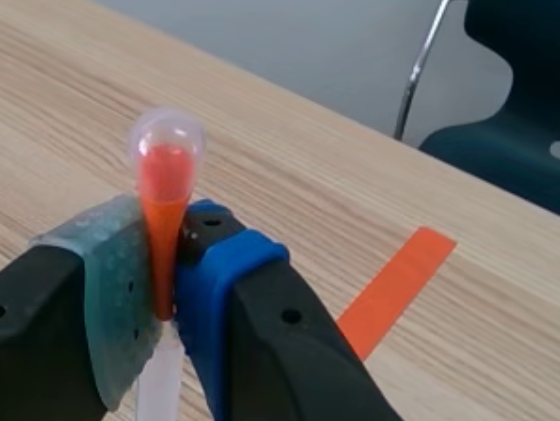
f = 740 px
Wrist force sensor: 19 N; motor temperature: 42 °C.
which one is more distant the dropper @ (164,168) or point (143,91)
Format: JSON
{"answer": "point (143,91)"}
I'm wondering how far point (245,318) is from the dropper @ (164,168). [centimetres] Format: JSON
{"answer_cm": 2.3}
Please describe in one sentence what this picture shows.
A gripper with black fingers, one with a teal covering and one with a blue covering, holds a slender object with a clear rounded top and an orange section above a wood-grain table bearing an orange strip, with part of a dark chair visible beyond.
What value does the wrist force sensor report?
19 N
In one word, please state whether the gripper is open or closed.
Closed
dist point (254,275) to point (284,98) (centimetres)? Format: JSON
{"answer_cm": 36.9}
